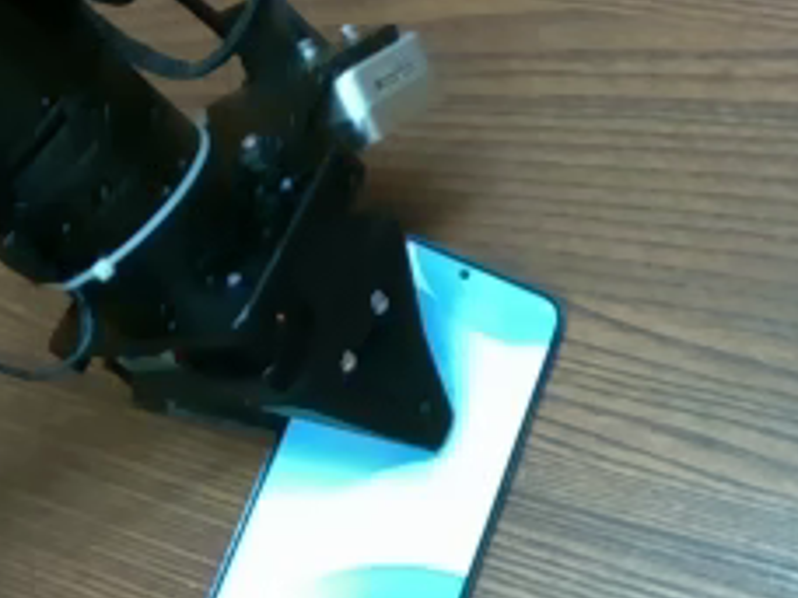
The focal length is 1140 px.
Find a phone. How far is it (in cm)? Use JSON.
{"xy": [351, 561], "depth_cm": 37.1}
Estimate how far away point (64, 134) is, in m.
0.267
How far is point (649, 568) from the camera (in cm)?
36.0
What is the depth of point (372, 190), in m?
0.433
